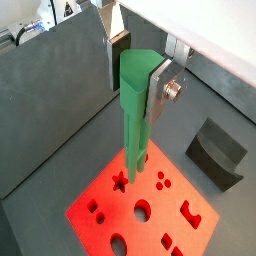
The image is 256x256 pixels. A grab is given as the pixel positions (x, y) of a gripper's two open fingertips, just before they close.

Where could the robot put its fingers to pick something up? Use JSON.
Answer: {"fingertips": [[211, 180], [224, 164]]}

